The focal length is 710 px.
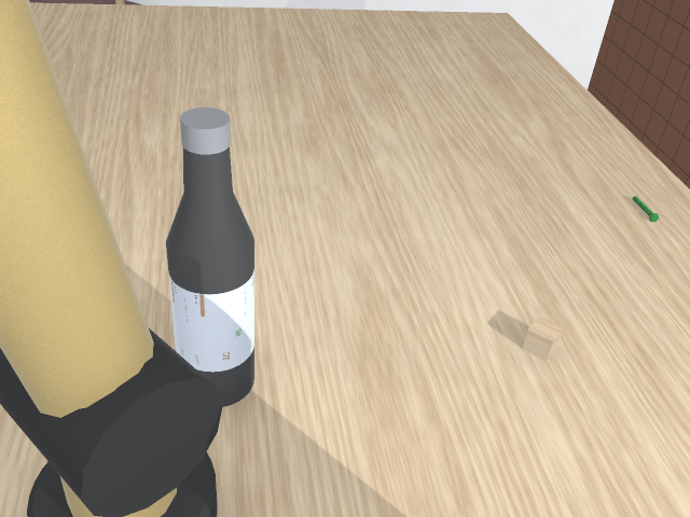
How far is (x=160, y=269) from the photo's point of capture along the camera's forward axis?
681mm

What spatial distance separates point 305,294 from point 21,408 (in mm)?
325

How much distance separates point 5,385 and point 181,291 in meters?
0.135

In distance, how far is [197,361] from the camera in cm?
52.2

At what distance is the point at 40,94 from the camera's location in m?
0.257

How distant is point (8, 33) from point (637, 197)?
763 millimetres

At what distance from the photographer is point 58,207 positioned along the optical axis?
11.00 inches

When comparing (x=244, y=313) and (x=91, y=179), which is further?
(x=244, y=313)

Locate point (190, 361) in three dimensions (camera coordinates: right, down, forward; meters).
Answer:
(-0.114, 0.076, 0.526)

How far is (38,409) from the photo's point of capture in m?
0.364

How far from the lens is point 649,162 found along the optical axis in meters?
0.936

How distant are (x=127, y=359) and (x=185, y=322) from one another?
154 mm

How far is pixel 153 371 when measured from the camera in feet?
1.190

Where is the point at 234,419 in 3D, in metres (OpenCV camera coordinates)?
(-0.084, 0.123, 0.544)

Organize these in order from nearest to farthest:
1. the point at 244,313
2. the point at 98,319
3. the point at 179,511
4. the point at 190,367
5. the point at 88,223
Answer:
the point at 88,223
the point at 98,319
the point at 190,367
the point at 179,511
the point at 244,313

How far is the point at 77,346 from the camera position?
0.322m

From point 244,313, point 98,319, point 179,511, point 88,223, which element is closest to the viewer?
point 88,223

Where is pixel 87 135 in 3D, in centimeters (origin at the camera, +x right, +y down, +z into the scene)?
(-31.7, -15.2, 87.8)

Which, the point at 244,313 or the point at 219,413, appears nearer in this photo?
the point at 219,413

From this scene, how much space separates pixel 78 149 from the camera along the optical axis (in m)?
0.289

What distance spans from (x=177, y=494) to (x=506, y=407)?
10.58 inches

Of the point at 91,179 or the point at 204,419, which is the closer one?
the point at 91,179

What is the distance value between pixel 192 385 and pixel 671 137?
114.9 centimetres
